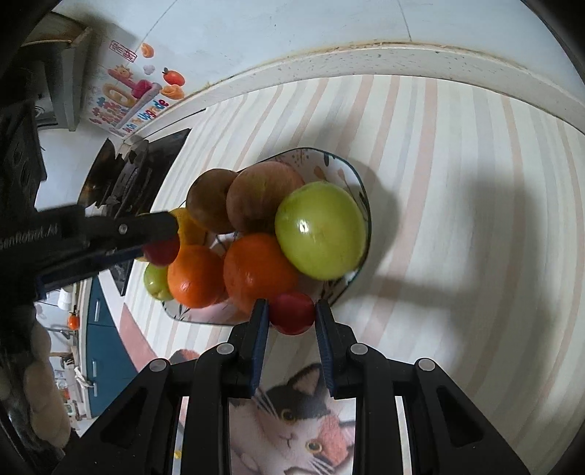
Give me the difference in range between the surface at (366, 60) and the surface at (358, 242), the first being farther. Measure in mm. -> 71
Which is more close to camera, the cat-print mat at (293, 420) or the surface at (316, 193)? -> surface at (316, 193)
Guess how far the surface at (481, 192) is from the lens. Measure in mm. -> 131
Measure how far the surface at (342, 144) and the surface at (358, 242) are from each other. Measure in mm. -> 134
Camera-to-surface at (342, 144) range, in mm? -> 210
Which object, the surface at (198, 340) or the surface at (102, 260), has more distance to the camera? -> surface at (198, 340)
Please estimate how far the cat-print mat at (293, 420) lies from the surface at (198, 340). Measure in mm. -> 146
